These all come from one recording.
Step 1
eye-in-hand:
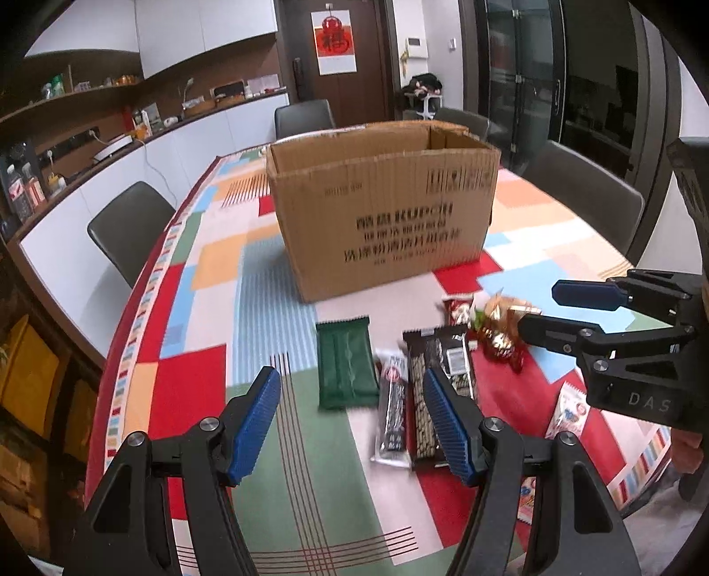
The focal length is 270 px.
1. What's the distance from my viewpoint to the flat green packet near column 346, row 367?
around 9.3 in
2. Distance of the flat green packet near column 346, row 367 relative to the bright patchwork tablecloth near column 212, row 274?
around 10.4 in
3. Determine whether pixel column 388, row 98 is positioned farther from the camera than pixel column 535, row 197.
yes
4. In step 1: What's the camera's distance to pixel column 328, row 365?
around 9.4 in
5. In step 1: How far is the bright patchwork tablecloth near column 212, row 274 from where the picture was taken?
around 14.5 in
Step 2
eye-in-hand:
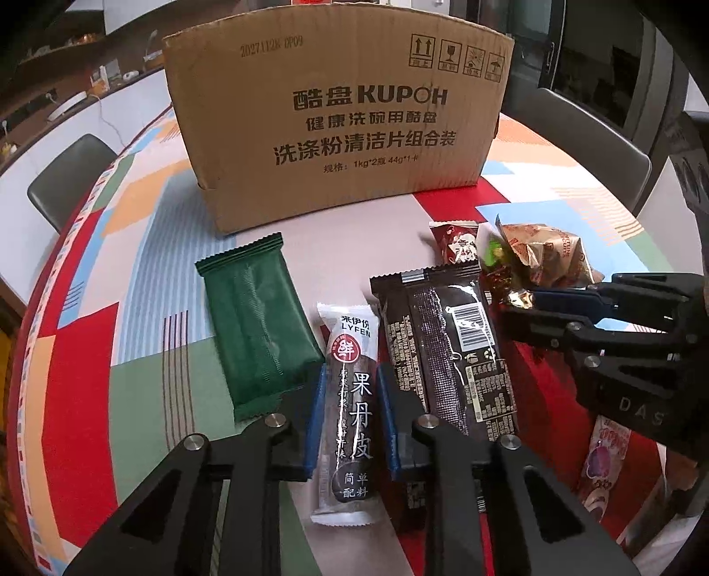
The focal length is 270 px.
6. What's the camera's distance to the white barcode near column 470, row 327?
around 4.6 in
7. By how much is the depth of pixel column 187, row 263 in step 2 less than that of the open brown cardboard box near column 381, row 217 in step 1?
2.9 in
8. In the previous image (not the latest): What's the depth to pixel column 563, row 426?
around 6.3 in
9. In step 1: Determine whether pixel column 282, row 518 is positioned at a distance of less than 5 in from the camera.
no
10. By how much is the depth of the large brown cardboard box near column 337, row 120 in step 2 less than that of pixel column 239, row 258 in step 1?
9.9 in
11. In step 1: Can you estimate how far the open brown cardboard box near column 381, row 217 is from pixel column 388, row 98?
around 98.7 in
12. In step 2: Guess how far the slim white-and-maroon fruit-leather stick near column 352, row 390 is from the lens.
around 4.2 in
